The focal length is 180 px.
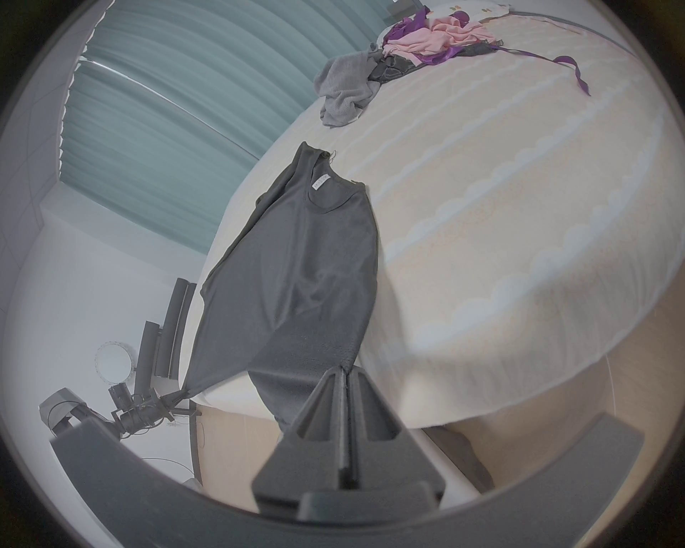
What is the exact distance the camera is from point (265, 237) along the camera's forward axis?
333 mm

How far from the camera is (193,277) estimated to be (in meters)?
2.05

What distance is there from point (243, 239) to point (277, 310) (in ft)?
1.04

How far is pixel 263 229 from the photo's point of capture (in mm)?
362

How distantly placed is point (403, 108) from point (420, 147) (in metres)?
0.13

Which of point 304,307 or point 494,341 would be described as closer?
point 494,341

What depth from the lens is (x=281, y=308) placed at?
0.667 ft

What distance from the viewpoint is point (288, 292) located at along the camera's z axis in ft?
0.66

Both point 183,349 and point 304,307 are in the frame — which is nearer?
point 304,307

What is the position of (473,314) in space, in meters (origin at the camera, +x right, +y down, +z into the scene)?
(0.080, 0.025, 0.097)

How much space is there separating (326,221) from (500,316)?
19.0cm

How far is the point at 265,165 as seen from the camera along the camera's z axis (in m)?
0.80

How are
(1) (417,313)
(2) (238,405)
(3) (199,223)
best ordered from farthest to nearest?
(3) (199,223) → (2) (238,405) → (1) (417,313)

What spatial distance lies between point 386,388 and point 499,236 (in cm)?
13.0

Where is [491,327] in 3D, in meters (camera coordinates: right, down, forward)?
(0.088, 0.031, 0.088)

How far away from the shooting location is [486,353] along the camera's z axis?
8.6 cm

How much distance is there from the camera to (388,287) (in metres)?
0.14

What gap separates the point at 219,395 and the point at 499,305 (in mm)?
439

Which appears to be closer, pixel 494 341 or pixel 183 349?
pixel 494 341

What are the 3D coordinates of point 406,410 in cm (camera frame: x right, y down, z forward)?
(4.5, 9.4, 10.6)

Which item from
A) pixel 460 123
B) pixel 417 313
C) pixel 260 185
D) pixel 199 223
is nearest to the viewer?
pixel 417 313

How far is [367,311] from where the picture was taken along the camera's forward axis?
13.2 cm

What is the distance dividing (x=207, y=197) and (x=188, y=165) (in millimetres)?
393
